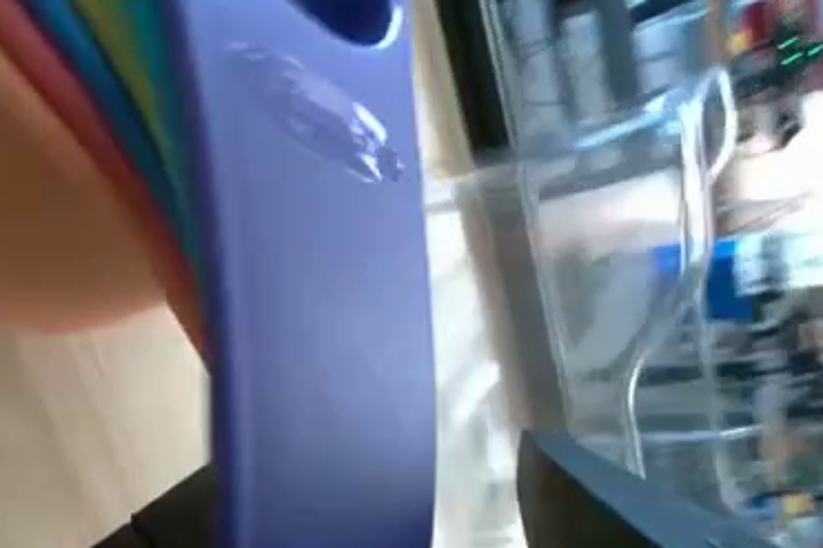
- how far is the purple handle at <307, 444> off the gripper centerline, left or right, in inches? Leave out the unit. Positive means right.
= -0.5
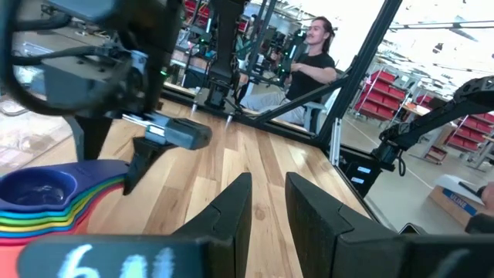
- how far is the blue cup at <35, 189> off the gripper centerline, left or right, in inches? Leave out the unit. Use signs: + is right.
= -7.4
